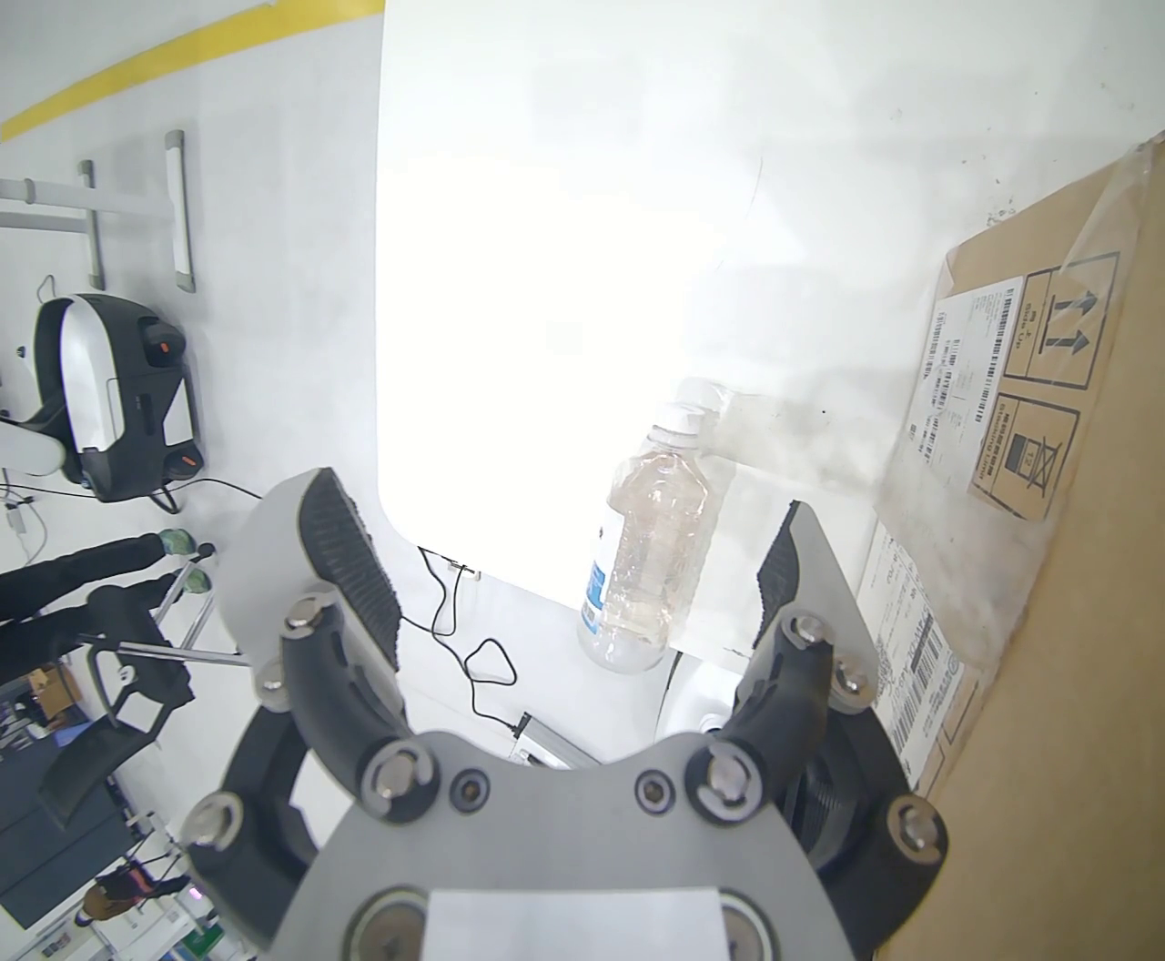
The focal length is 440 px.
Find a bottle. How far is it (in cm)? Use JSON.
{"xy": [644, 575], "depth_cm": 28.1}
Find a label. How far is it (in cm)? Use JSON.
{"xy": [612, 521], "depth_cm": 27.0}
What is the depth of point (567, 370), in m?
0.31
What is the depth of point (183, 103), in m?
1.18
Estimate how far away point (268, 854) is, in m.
0.06
